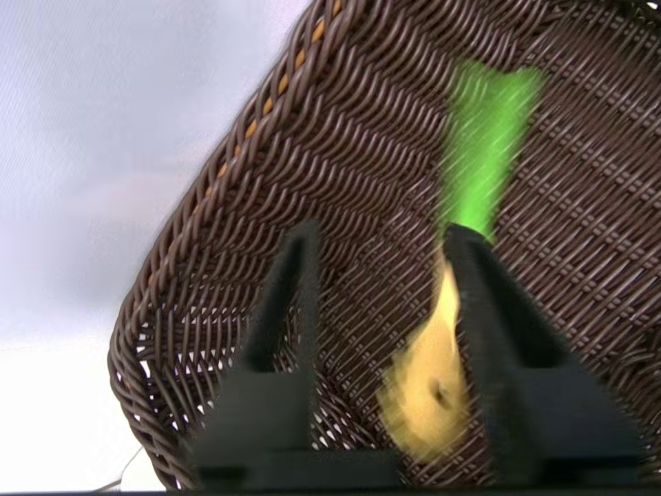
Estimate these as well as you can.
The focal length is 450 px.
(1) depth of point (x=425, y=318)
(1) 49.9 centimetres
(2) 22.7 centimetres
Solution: 2
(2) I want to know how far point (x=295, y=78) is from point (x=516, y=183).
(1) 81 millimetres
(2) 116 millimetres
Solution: 2
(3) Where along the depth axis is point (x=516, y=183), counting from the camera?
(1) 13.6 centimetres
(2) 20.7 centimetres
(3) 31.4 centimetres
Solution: 2
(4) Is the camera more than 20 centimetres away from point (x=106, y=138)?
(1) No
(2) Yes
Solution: 1
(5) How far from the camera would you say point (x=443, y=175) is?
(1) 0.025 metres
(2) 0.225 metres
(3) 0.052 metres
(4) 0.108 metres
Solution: 2
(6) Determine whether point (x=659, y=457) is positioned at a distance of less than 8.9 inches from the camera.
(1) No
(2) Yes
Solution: 2
